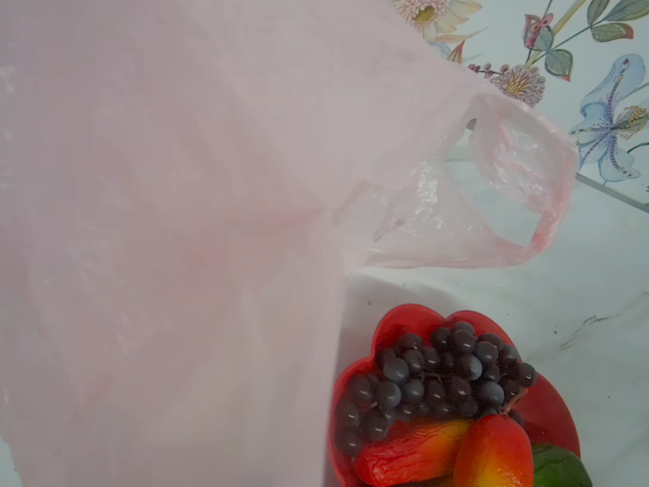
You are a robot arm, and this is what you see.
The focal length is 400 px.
> Measure the surface at [564, 439] to the surface at [478, 347], straight line.
A) 6.0 centimeters B) 2.8 centimeters C) 12.5 centimeters D) 1.4 centimeters
C)
> Measure the surface at [532, 268] to the surface at [507, 375], straight line.
A) 22.2 centimeters B) 35.6 centimeters
A)
> Measure the surface at [545, 67] to the surface at [601, 448], straight line.
A) 23.5 centimeters B) 43.3 centimeters C) 12.7 centimeters D) 79.8 centimeters
B)
> If I'm looking through this camera, how far away is the surface at [507, 375]?
A) 16.3 centimeters B) 7.8 centimeters C) 3.7 centimeters D) 34.0 centimeters
D)
> How far from the camera would you say the surface at [601, 448] is?
A) 31.1 centimeters B) 67.1 centimeters C) 98.6 centimeters D) 45.6 centimeters
D)
> Is the surface at [532, 268] more than 20 centimeters from where the picture was taken?
A) Yes B) No
A)
> Please report the distance between the lens and the surface at [478, 347].
A) 15.0 centimeters B) 32.7 centimeters C) 71.5 centimeters
B)
